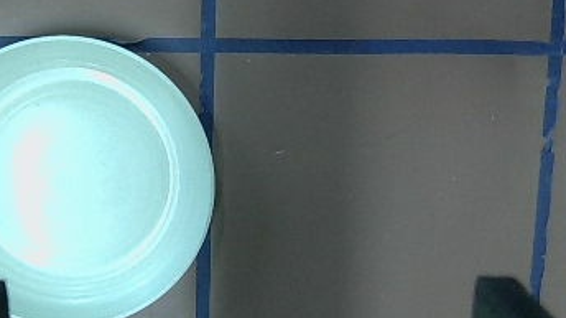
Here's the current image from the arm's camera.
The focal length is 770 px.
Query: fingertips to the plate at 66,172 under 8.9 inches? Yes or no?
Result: No.
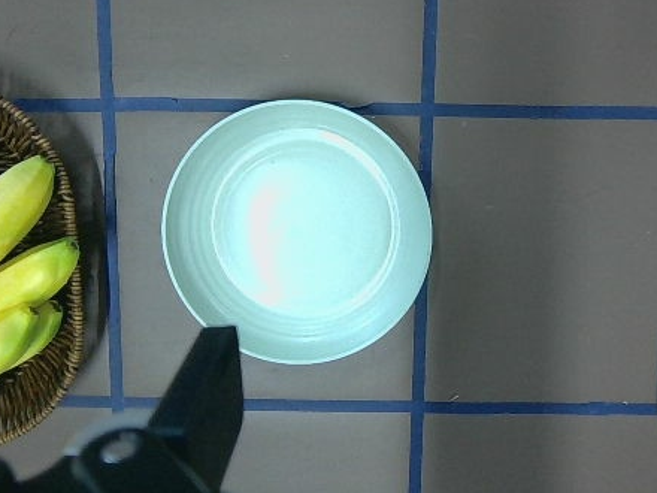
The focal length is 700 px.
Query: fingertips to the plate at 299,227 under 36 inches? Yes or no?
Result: Yes.
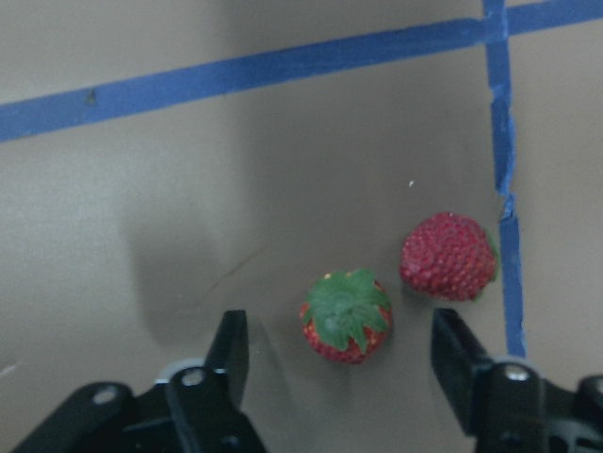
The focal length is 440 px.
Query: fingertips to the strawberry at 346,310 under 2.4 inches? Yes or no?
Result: Yes.
